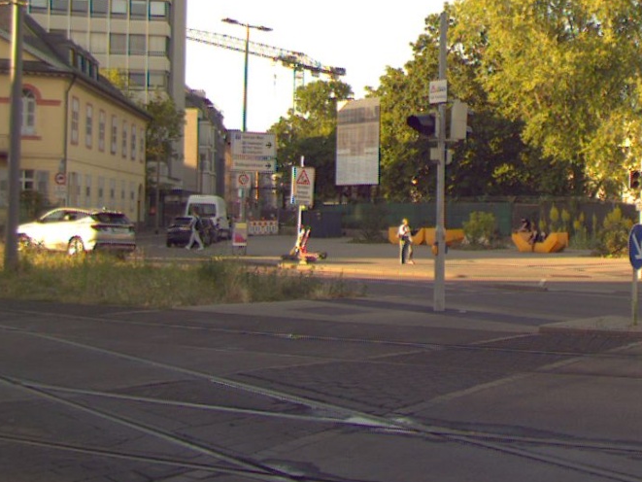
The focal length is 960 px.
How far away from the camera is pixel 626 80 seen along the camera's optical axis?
2466 inches

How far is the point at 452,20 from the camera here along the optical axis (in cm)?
6599

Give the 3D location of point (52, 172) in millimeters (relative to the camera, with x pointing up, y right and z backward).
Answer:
(3363, -13202, -50014)

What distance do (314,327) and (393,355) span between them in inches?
103

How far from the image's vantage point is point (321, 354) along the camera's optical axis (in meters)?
10.3

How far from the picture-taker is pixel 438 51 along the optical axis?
7224 centimetres

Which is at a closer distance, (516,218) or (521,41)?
(516,218)

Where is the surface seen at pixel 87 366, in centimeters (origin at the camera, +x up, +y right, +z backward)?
(-114, -218, -953)

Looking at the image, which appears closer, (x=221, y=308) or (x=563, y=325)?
(x=563, y=325)

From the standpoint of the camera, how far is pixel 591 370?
912 centimetres

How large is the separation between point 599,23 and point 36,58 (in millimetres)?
35052

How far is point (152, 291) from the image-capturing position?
16.7 metres

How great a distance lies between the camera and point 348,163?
70931 millimetres

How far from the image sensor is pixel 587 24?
213 feet

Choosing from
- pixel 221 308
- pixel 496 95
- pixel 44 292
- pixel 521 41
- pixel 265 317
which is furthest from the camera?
pixel 496 95

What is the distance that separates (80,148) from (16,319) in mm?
47938

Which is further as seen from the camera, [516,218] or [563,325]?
[516,218]

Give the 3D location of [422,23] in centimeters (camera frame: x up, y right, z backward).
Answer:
(1638, 808, -7416)

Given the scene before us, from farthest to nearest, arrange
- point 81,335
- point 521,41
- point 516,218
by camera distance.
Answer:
point 521,41
point 516,218
point 81,335

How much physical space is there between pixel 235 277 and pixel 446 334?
6465mm

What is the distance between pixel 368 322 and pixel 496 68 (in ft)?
182

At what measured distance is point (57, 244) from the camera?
2829 centimetres

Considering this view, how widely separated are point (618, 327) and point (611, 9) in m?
59.2
